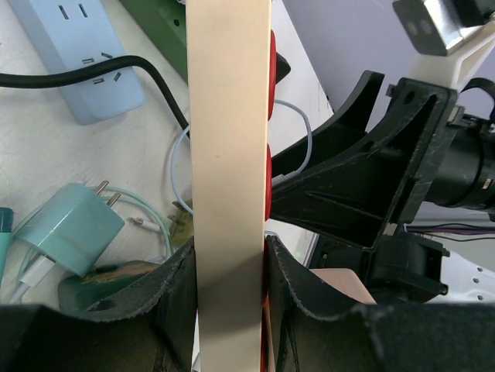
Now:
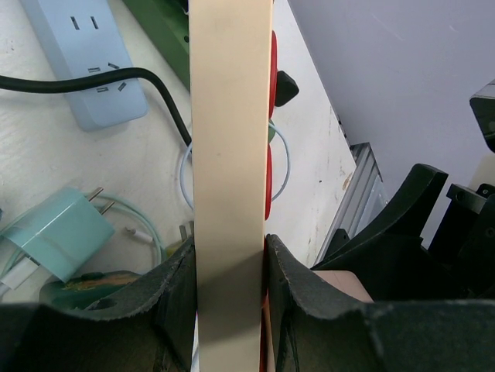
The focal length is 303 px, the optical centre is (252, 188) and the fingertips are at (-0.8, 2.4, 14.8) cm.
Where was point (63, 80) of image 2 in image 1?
[58, 73]
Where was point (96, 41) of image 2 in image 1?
[87, 30]
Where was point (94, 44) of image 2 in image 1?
[86, 34]
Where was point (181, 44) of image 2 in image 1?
[172, 29]
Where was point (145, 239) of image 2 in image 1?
[153, 228]
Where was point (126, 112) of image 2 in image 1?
[124, 103]
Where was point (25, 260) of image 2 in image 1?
[42, 258]
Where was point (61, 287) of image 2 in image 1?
[80, 282]
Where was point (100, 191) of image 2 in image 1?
[106, 185]
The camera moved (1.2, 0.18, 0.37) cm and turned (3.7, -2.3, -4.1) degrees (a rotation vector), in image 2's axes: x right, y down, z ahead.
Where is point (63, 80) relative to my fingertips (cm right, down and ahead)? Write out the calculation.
Match in image 1: (58, 73)
Lens distortion: small
With the camera's turn undone = (58, 73) rotated by (-3.7, 2.3, 4.1) degrees = (86, 85)
Shift in x = 86 − 63 = 23 px
Pixels from centre = 86 − 252 = -166 px
Depth = (focal length × move right − pixels from centre × move ahead) ÷ shift = (303 × 1.2 − (-166) × 0.37) ÷ 23 = (363.6 − (-61.42)) ÷ 23 = 425.02 ÷ 23 = 18.5 cm
Right of the camera ≈ -11.7 cm
Down from the camera ≈ -6.7 cm
Offset = (right, down, depth) − fingertips = (-11.7, -6.7, 18.5) − (-0.8, 2.4, 14.8) = (-10.9, -9.1, 3.7) cm
Between the fingers? no
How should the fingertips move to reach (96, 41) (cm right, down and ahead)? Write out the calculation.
Match in image 1: (87, 30)
Lens distortion: small
With the camera's turn undone = (87, 30) rotated by (-3.7, 2.3, 4.1) degrees = (118, 47)
Shift in x = 118 − 96 = 22 px
Pixels from centre = 118 − 252 = -134 px
Depth = (focal length × move right − pixels from centre × move ahead) ÷ shift = (303 × 1.2 − (-134) × 0.37) ÷ 22 = (363.6 − (-49.58)) ÷ 22 = 413.18 ÷ 22 = 18.8 cm
Right of the camera ≈ -9.9 cm
Down from the camera ≈ -9.3 cm
Offset = (right, down, depth) − fingertips = (-9.9, -9.3, 18.8) − (-0.8, 2.4, 14.8) = (-9.1, -11.7, 4.0) cm
Between the fingers? no
